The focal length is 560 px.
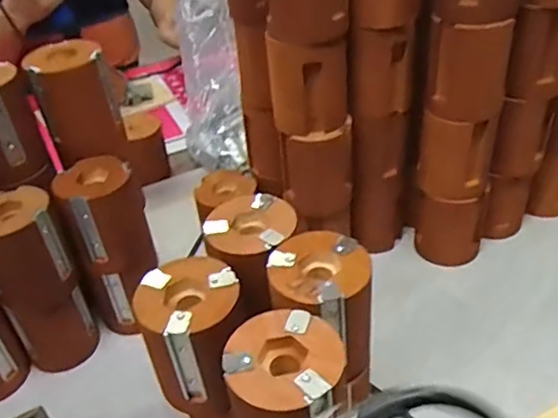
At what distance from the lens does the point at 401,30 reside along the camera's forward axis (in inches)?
21.92

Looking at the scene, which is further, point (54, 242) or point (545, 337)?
point (545, 337)

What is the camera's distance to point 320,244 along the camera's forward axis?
44.8cm

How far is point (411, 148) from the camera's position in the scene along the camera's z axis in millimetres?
664

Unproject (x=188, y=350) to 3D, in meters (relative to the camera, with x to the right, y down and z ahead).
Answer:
(-0.067, 0.105, 0.410)

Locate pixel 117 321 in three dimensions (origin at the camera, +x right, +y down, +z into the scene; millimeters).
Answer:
(-185, 129, 636)

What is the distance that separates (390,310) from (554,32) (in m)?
0.337

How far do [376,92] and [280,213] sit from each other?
0.201m

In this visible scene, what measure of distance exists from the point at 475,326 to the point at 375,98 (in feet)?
0.918

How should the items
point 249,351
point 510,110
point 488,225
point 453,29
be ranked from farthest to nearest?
point 488,225
point 510,110
point 453,29
point 249,351

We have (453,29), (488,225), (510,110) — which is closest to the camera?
(453,29)

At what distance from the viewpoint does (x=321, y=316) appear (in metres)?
0.407

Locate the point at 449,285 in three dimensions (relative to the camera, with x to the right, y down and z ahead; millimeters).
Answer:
(206, 93, 682)

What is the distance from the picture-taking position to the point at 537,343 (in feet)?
2.009

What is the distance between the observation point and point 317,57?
1.761 ft

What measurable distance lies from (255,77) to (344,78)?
11.7cm

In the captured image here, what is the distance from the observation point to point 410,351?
61.0cm

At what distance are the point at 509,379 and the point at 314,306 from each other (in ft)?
0.982

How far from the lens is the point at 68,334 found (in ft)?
2.033

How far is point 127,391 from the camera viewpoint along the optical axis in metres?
0.591

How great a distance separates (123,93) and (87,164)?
55.4 cm

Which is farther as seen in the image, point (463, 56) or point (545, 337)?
point (545, 337)
